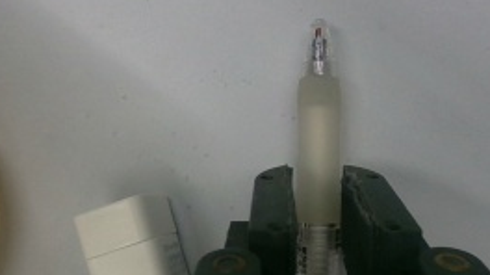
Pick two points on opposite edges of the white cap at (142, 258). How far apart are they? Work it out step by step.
Physical span ≈ 2.4 cm
Edge pixels: (89, 274), (182, 247)
Apparent span = sqrt((182 - 89)^2 + (274 - 247)^2) = 97 px
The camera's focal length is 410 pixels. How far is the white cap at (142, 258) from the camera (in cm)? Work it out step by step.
Distance from the camera = focal length * physical span / apparent span = 410 * 2.4 / 97 = 10.1 cm
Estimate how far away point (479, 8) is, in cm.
10.6
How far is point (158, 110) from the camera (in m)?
0.12
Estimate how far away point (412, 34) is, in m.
0.11
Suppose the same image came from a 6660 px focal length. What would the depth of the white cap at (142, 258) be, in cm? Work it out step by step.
Distance from the camera = focal length * physical span / apparent span = 6660 * 2.4 / 97 = 164.8 cm
